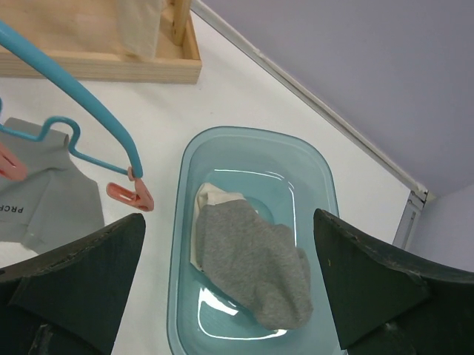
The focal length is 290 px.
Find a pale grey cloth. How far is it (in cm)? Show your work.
Location: (249, 257)
Opposite edges: (200, 212), (313, 308)
Size in pixels = sqrt((313 - 200)^2 + (308 - 212)^2) = 148 px
Physical size: about 21.0 cm
Depth = focal length * physical size / size in pixels = 290 * 21.0 / 148 = 41.1 cm
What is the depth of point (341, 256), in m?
0.108
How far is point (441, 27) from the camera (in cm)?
48.3
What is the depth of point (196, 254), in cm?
43.4
